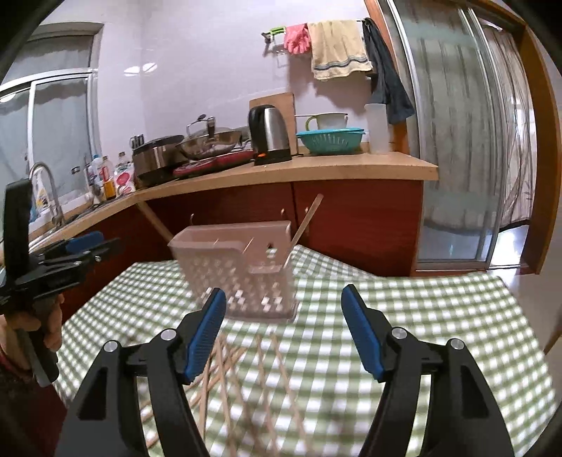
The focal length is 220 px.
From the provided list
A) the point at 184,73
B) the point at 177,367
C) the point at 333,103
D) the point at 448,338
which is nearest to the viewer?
the point at 177,367

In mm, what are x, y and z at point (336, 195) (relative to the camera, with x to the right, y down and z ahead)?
(145, -111, 566)

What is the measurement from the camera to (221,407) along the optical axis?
19.3cm

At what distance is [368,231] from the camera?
585 mm

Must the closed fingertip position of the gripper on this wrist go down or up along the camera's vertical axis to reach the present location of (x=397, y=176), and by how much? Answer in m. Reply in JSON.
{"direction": "up", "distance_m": 0.189}

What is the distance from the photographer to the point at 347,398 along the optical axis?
189 mm

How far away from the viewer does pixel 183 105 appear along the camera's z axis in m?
1.131

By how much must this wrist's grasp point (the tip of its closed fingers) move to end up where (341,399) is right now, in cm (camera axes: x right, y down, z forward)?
(6.6, 15.0, 6.0)

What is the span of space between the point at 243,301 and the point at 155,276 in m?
0.333

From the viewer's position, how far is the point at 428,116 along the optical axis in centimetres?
94.7

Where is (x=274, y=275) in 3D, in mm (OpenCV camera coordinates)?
(-11, 50, 281)

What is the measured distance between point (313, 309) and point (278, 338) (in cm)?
8.0

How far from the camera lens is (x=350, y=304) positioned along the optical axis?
0.351 feet

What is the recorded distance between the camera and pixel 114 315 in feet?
1.153

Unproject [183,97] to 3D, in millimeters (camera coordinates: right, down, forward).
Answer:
(-662, -929, 1104)

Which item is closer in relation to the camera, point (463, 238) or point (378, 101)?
point (378, 101)

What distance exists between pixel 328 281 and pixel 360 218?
0.258 m

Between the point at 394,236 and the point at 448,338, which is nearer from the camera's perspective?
the point at 448,338

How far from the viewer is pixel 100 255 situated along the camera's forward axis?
5.89 inches

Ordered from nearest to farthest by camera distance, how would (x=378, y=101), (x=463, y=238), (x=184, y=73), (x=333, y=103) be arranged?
(x=378, y=101) → (x=333, y=103) → (x=184, y=73) → (x=463, y=238)

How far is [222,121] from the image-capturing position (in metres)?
1.115

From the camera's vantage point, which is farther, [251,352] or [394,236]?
[394,236]

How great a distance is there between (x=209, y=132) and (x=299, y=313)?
0.686 m

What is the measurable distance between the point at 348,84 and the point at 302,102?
10.35 inches

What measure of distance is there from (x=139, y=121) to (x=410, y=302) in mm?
1881

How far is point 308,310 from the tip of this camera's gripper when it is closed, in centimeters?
23.0

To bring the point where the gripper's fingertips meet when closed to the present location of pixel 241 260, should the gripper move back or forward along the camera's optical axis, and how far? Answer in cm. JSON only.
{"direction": "forward", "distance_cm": 14.5}
